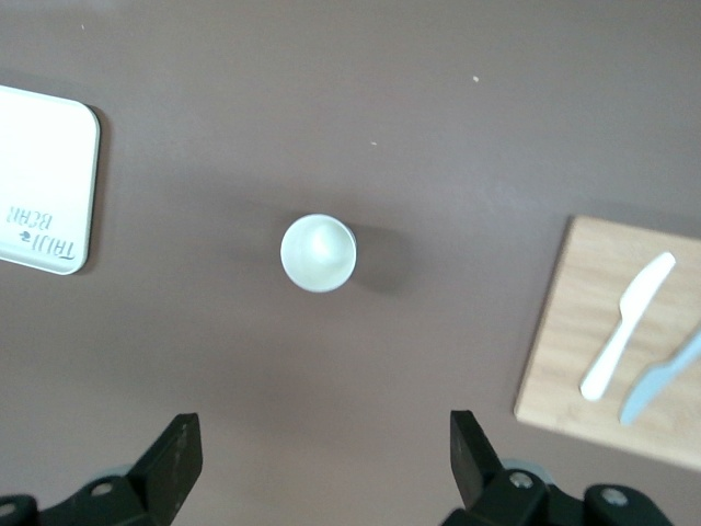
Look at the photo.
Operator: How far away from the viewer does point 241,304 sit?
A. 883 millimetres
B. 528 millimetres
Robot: B.
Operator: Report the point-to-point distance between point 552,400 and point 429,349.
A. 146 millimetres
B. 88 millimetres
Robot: A.
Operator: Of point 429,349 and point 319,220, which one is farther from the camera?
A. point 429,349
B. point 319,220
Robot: A.
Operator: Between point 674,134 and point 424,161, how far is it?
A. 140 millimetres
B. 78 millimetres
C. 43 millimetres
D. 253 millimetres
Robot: D.
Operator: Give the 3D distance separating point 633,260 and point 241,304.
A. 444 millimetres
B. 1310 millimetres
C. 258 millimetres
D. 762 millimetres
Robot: A.
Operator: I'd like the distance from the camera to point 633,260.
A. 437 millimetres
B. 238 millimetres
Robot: A.
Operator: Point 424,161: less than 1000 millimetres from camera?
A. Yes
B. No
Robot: A.
